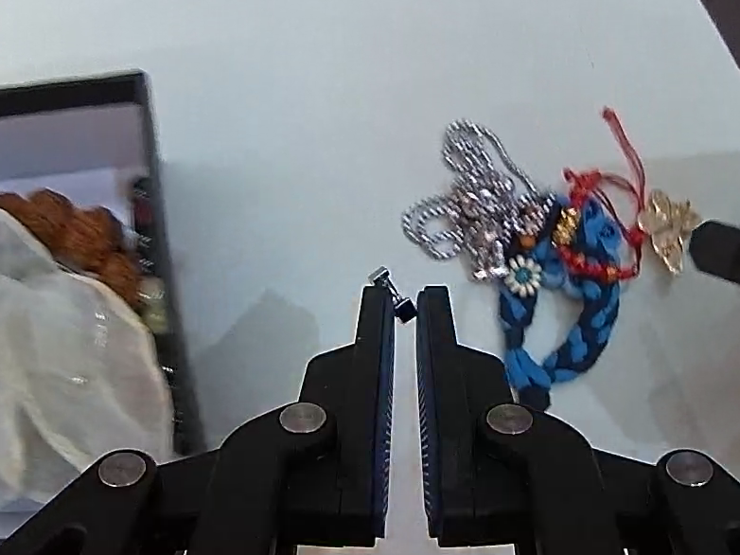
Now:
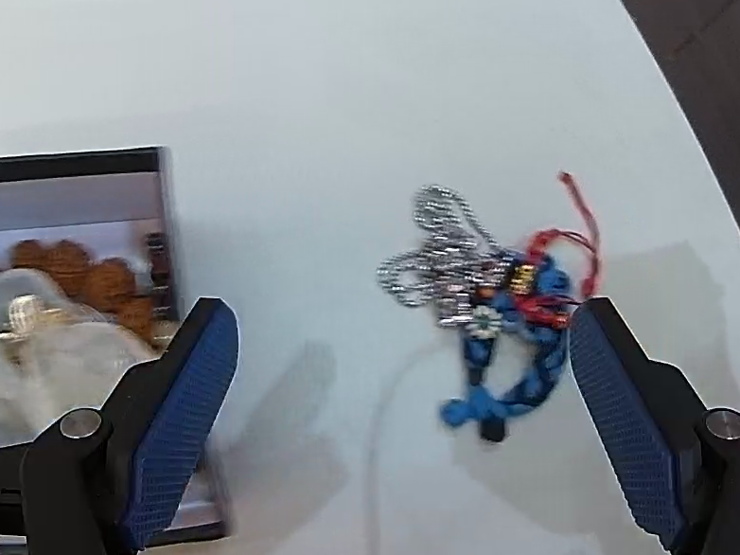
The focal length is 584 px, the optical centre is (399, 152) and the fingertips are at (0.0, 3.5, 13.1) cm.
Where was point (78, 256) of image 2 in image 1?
[54, 206]
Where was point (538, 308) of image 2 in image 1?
[584, 259]
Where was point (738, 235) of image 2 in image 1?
out of view
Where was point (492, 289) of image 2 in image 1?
[531, 237]
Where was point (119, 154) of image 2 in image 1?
[96, 83]
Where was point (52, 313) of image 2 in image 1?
[24, 272]
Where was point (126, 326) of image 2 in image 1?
[107, 285]
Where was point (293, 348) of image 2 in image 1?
[307, 307]
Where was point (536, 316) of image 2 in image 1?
[581, 269]
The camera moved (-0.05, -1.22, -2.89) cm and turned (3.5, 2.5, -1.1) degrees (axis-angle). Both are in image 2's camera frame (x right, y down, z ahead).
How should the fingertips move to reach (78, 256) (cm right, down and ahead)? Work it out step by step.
In image 1: (54, 206)
Lens distortion: large, but it mostly cancels out here
With the camera's turn undone = (54, 206) rotated by (-3.5, -2.5, 1.1) degrees = (15, 237)
Shift in x = 15 - 78 = -63 px
Pixels from centre = 15 - 399 = -384 px
Depth = (focal length * move right - pixels from centre * move ahead) / shift = (584 * (-0.05) - (-384) * (-2.89)) / (-63) = (-29.2 - 1109.76) / (-63) = -1138.96 / (-63) = 18.1 cm
Right of the camera ≈ -11.3 cm
Down from the camera ≈ 3.7 cm
Offset = (right, down, depth) - fingertips = (-11.3, 3.7, 18.1) - (0.0, 3.5, 13.1) = (-11.3, 0.2, 5.0) cm
Between the fingers? no
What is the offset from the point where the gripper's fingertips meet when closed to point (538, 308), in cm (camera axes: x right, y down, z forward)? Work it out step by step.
In image 1: (584, 259)
Lens distortion: small
With the camera's turn undone = (584, 259) rotated by (-3.5, -2.5, 1.1) degrees = (556, 298)
Shift in x = 556 - 538 = 18 px
Pixels from centre = 556 - 399 = 157 px
Depth = (focal length * move right - pixels from centre * move ahead) / shift = (584 * (-0.05) - 157 * (-2.89)) / 18 = (-29.2 - (-453.73)) / 18 = 424.53 / 18 = 23.6 cm
Right of the camera ≈ 5.9 cm
Down from the camera ≈ 6.6 cm
Offset = (right, down, depth) - fingertips = (5.9, 6.6, 23.6) - (0.0, 3.5, 13.1) = (5.9, 3.1, 10.5) cm
Between the fingers? no
